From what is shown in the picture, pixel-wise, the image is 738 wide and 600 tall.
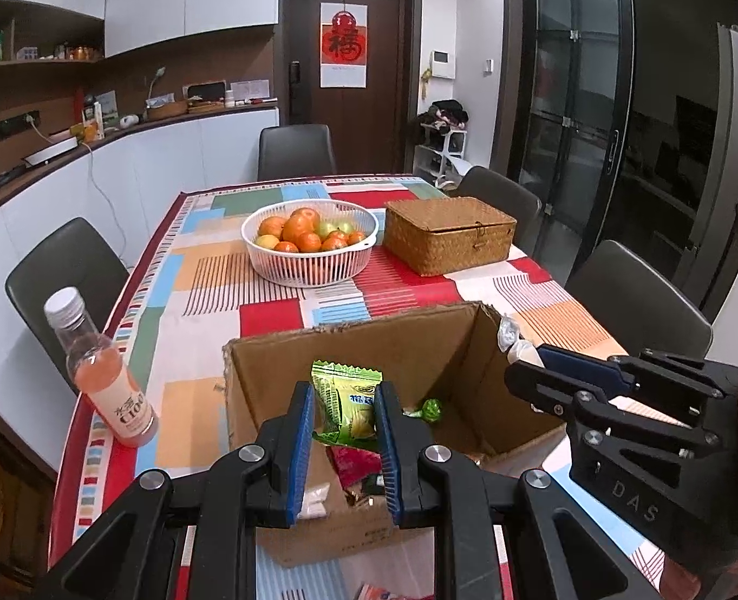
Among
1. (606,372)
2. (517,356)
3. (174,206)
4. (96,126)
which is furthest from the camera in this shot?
(96,126)

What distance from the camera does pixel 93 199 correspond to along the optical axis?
3.418 feet

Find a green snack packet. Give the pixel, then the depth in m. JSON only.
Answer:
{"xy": [347, 404], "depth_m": 0.111}

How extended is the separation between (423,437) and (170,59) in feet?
7.726

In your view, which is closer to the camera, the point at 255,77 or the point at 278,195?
the point at 278,195

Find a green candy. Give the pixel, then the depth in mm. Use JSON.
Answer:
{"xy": [431, 410], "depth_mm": 336}

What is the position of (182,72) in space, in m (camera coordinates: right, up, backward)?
(-1.124, 1.436, -1.469)

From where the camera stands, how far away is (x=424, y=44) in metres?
1.815

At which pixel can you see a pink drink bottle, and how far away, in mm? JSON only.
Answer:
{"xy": [101, 372], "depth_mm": 234}

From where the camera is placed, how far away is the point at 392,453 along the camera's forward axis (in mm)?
87

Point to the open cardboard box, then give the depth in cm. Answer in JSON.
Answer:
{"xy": [250, 372], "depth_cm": 25.6}

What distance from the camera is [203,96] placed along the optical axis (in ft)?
5.177

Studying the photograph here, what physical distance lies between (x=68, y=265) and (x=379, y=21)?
2.420 metres

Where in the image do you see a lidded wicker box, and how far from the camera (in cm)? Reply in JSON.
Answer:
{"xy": [448, 233], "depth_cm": 57.5}

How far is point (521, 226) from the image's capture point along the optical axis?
791 mm

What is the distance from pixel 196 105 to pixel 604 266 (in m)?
2.064

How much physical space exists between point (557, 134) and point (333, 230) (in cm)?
153.9

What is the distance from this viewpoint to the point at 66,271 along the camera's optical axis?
55.4 cm

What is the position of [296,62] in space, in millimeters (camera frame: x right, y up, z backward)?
(-458, 1638, -1823)

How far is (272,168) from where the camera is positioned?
4.988 ft

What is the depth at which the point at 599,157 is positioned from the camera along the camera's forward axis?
46.96 inches

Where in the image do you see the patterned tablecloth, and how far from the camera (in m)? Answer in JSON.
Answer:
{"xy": [554, 317], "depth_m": 0.539}
